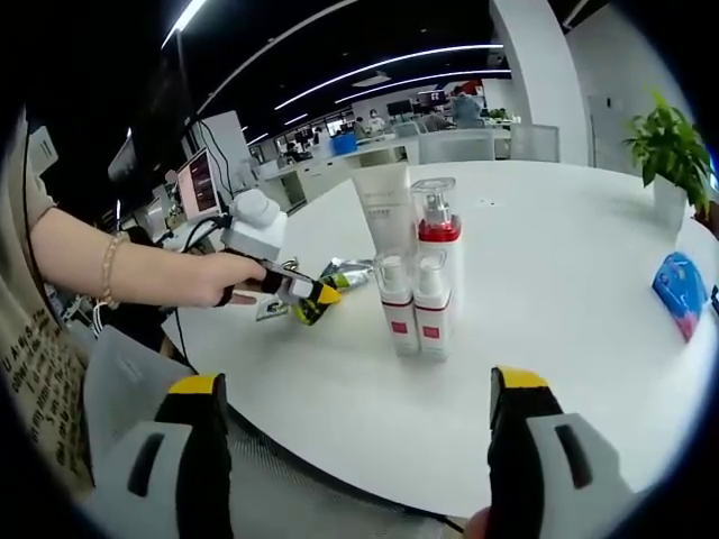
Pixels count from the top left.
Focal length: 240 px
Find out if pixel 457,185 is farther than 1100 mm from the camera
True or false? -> false
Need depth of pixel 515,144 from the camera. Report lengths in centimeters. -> around 132.5 cm
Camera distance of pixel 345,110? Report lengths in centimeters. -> around 476.8 cm
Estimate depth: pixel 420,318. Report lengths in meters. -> around 0.195 m
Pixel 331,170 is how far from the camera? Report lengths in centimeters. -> around 267.3 cm
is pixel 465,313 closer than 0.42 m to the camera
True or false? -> true
